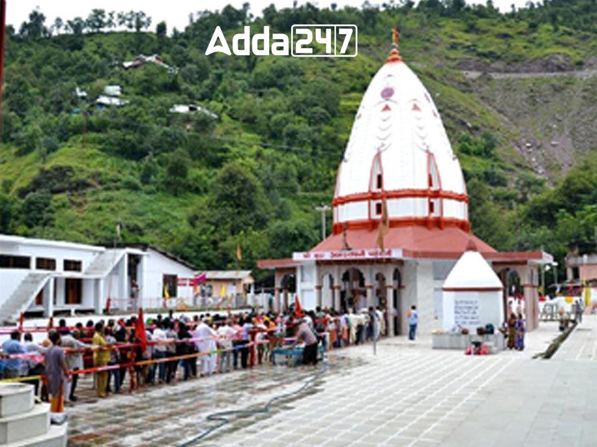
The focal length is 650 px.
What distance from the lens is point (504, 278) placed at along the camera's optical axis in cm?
3096

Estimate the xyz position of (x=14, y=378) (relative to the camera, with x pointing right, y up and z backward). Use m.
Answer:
(-4.77, -2.61, -10.71)

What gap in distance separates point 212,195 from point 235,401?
170 ft

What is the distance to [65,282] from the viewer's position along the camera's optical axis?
31.8 m

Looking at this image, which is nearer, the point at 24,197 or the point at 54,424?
the point at 54,424

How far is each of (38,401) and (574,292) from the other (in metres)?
57.5

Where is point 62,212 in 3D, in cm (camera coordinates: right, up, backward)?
(-2378, 116, -6442)

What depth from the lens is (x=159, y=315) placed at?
1632 cm

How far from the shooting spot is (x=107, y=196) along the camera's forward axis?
6694 centimetres

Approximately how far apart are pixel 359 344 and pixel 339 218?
11.9 m

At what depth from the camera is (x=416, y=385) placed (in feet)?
44.2

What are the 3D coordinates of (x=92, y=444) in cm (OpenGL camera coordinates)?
(-270, -291, -841)

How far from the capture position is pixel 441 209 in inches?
1262

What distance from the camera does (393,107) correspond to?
3342cm

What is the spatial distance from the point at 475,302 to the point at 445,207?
10.2 meters

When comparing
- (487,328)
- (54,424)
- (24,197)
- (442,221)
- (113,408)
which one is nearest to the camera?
(54,424)

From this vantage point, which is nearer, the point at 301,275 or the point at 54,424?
the point at 54,424

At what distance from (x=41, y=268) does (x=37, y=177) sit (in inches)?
1770

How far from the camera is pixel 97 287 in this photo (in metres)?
32.7

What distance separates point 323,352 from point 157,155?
2528 inches

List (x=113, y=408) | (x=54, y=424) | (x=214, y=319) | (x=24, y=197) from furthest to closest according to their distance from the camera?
(x=24, y=197)
(x=214, y=319)
(x=113, y=408)
(x=54, y=424)

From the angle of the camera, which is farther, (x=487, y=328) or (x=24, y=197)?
(x=24, y=197)

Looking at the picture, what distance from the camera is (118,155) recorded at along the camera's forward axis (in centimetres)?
7819
